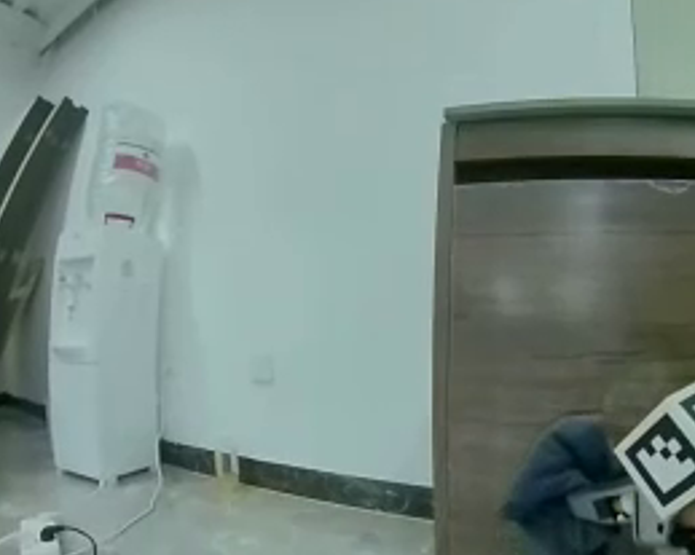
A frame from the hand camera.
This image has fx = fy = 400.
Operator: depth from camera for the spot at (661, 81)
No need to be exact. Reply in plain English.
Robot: The distance from the camera to the spot at (661, 81) is 91 cm.
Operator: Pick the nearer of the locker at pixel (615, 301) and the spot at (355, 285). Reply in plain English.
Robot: Weighing the locker at pixel (615, 301) against the spot at (355, 285) for camera distance, the nearer is the locker at pixel (615, 301).
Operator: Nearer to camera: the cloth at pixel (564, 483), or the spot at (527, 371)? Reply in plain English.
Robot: Comparing how far the cloth at pixel (564, 483) and the spot at (527, 371) are from the camera, the nearer is the cloth at pixel (564, 483).
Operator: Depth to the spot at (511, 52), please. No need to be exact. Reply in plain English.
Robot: The estimated depth of the spot at (511, 52) from the camera is 101 cm.
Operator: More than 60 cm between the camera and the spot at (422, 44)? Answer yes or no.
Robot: Yes
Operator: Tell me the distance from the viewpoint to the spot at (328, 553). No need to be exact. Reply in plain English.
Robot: The estimated depth of the spot at (328, 553) from the camera is 78 cm.
